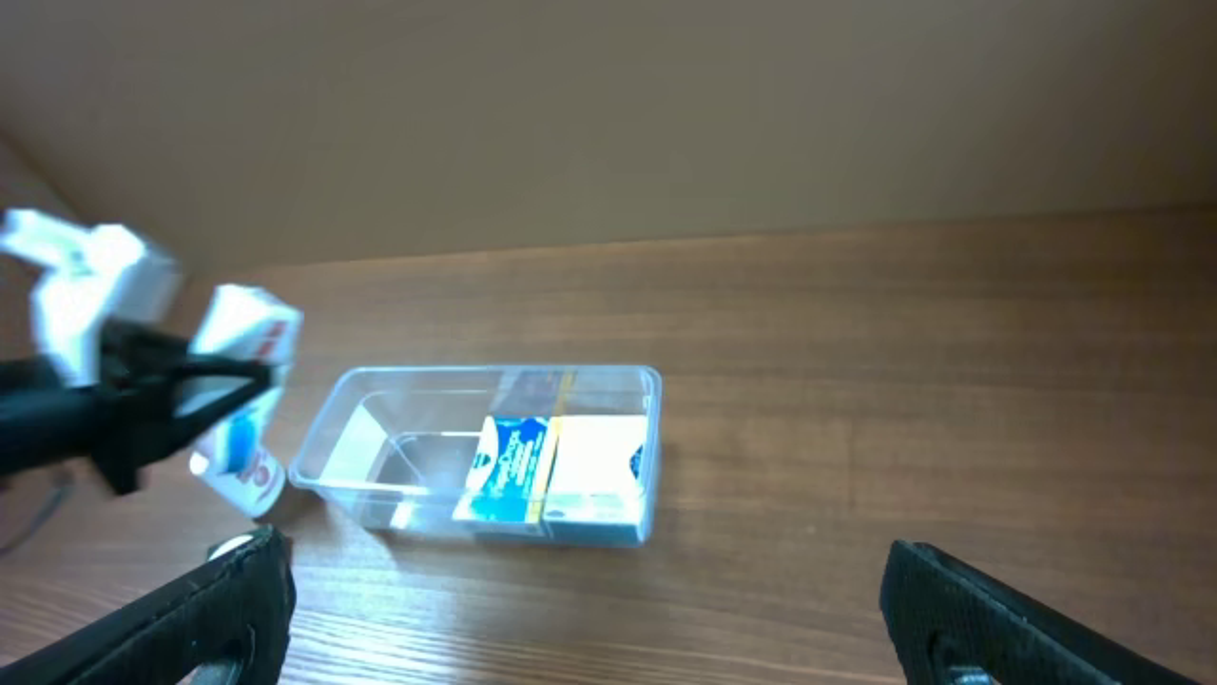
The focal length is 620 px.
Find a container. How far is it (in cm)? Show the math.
Location: (546, 430)
Edge pixels: (299, 455), (660, 455)
Size in the image = 660 − 299 = 361 px
True size ≈ 31.6 cm
Depth = focal length × true size ÷ size in the image = 620 × 31.6 ÷ 361 = 54.3 cm
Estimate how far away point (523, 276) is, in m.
0.818
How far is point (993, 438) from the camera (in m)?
0.528
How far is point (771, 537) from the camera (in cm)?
50.6
